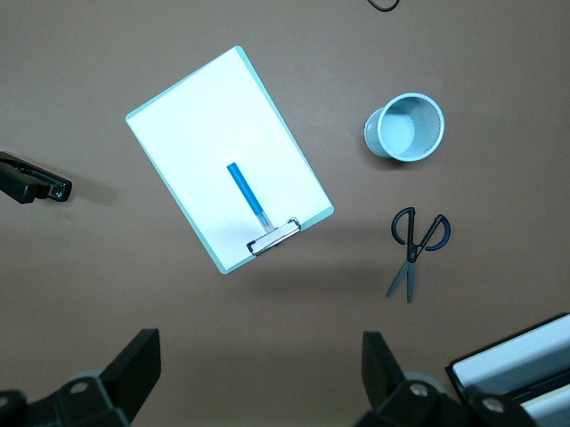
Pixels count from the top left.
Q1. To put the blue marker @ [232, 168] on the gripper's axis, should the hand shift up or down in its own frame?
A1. up

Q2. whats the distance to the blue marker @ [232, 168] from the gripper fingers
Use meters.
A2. 0.420

